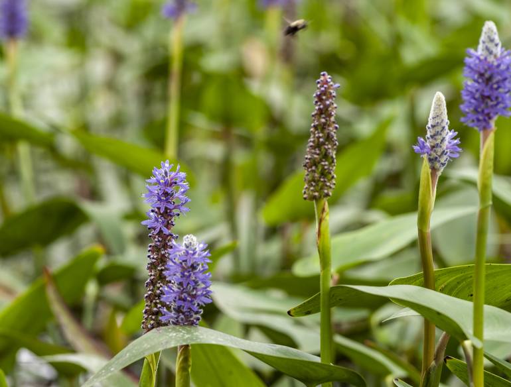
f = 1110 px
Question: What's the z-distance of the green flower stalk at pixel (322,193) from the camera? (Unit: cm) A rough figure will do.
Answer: around 86 cm

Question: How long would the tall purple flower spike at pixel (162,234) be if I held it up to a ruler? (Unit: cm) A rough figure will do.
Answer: around 13 cm

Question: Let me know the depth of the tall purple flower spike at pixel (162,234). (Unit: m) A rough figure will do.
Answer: around 0.82 m

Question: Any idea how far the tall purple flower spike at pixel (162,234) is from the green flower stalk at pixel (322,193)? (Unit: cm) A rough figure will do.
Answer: around 13 cm

